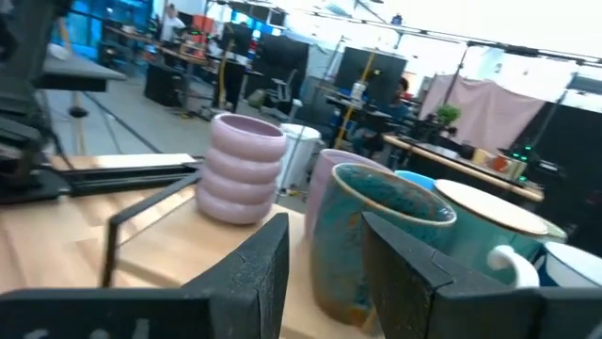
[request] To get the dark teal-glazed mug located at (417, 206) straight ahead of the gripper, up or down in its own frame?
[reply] down
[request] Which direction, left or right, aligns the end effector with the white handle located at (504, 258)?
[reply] right
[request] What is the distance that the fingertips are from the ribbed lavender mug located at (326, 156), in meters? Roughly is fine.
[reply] 0.21
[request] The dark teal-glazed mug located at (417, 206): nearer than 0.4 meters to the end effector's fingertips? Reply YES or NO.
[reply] YES
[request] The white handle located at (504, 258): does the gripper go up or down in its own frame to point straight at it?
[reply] down
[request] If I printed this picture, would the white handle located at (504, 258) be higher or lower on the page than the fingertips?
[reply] lower
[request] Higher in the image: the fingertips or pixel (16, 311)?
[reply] the fingertips
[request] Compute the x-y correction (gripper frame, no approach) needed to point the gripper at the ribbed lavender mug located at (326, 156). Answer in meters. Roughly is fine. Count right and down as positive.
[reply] [0.02, 0.04]
